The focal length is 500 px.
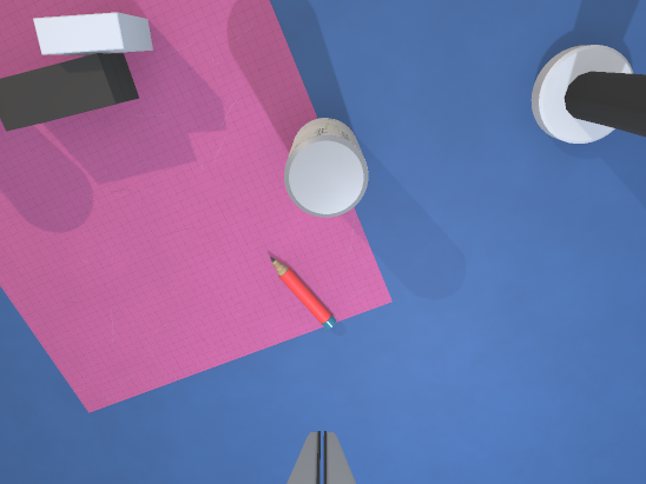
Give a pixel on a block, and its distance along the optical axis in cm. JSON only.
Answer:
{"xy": [63, 90], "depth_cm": 42.6}

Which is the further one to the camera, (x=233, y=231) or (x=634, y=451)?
(x=634, y=451)

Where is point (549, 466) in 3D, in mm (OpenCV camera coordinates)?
(291, 289, 645)

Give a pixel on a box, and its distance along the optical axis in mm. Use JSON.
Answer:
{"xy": [92, 34], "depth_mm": 397}

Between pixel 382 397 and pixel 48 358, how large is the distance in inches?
15.47

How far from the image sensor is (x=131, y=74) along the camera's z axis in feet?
1.57

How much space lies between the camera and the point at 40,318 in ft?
1.86

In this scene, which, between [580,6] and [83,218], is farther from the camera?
[83,218]

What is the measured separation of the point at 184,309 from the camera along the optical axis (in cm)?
56.5

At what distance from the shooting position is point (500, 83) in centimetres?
48.2

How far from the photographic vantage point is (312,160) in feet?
1.26

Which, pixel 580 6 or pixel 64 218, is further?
pixel 64 218

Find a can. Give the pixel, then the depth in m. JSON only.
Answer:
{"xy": [325, 168], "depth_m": 0.387}

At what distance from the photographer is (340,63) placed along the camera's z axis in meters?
0.48

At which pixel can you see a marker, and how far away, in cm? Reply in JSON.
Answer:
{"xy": [304, 294], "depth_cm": 54.2}

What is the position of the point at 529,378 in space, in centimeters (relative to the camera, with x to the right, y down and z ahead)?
(24.7, 16.3, 59.9)

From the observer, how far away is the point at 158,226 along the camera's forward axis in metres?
0.53

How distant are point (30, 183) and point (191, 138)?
174 millimetres

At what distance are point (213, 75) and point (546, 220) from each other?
1.215 feet

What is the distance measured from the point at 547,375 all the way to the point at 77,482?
603mm

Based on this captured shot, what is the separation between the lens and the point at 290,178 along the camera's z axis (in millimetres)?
389
